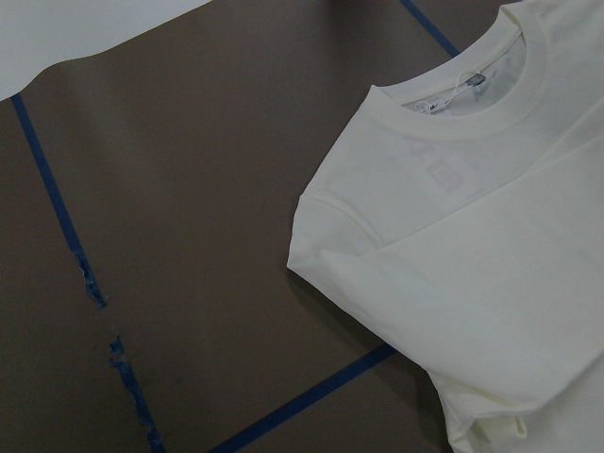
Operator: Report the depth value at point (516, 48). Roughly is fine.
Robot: Close to 43 centimetres.
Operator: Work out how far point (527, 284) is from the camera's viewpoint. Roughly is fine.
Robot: Depth: 34 centimetres.
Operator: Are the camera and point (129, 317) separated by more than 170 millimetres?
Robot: yes
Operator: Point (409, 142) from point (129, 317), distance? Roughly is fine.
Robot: Looks like 28 centimetres.
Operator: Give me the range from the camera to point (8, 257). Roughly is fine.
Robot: 38 centimetres from the camera.
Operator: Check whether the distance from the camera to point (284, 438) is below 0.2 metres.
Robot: no
